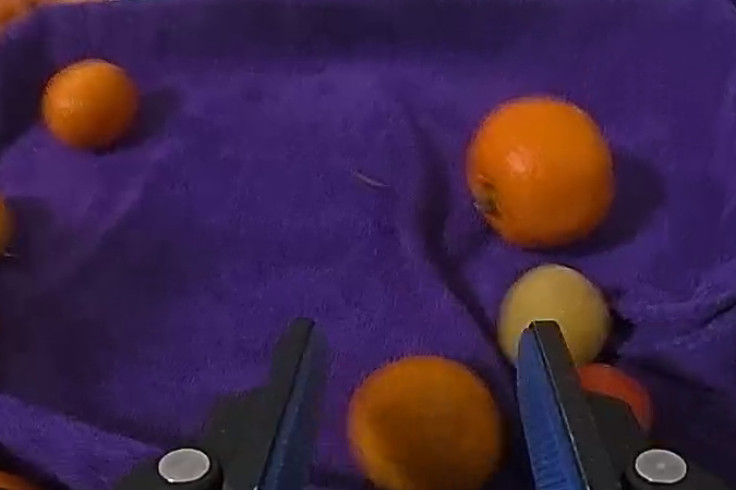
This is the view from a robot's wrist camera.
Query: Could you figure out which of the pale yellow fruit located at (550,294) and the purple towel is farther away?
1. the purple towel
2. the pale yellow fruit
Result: 1
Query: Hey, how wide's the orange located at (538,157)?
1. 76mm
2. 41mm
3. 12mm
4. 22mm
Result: 2
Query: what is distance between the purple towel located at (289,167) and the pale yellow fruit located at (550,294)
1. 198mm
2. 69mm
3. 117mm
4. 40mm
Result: 3
